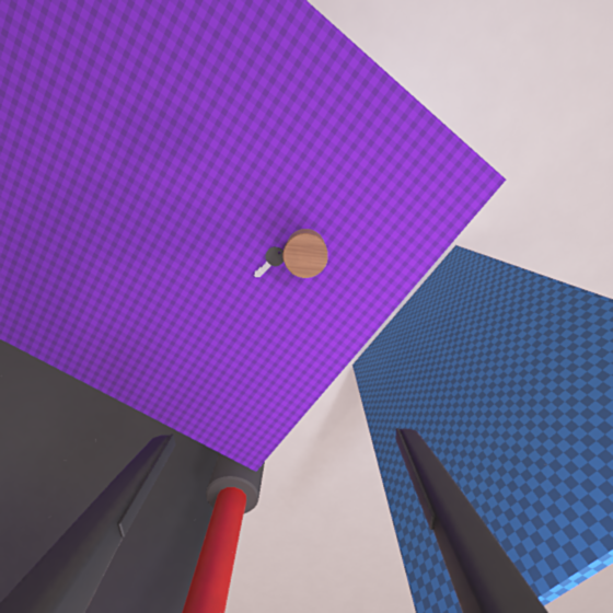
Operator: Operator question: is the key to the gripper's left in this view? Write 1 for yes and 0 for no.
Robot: 1
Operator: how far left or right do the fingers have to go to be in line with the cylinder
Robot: Right 0.006 m
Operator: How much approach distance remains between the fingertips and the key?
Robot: Around 0.313 m
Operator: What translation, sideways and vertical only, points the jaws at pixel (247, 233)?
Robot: Left 0.068 m / up 0.043 m
